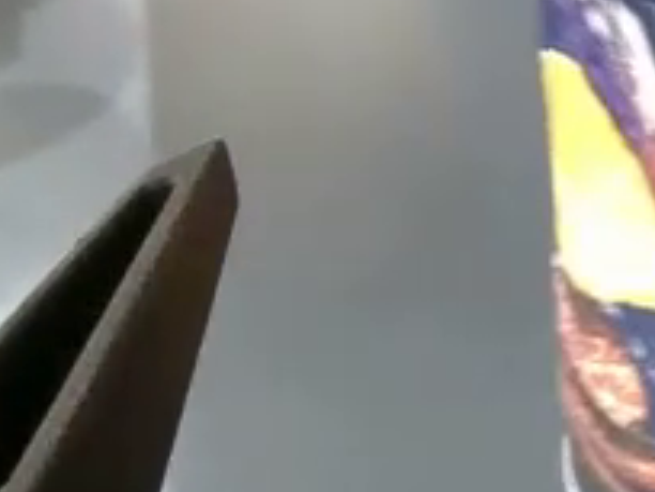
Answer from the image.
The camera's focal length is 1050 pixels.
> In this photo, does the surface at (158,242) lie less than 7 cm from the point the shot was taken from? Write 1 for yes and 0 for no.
0
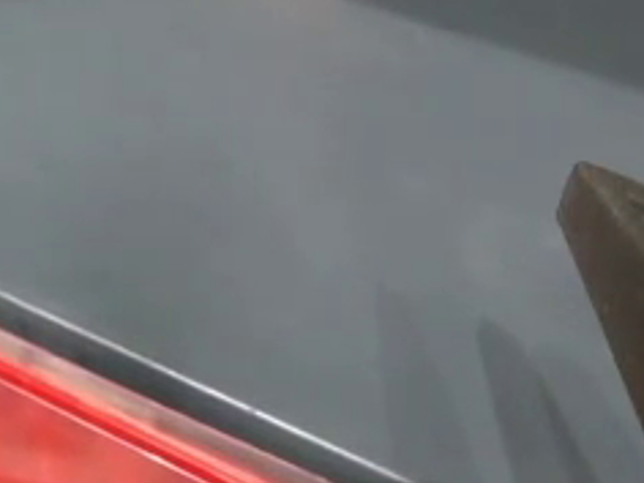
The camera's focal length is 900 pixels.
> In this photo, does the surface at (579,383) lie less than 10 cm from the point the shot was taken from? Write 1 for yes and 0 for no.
0
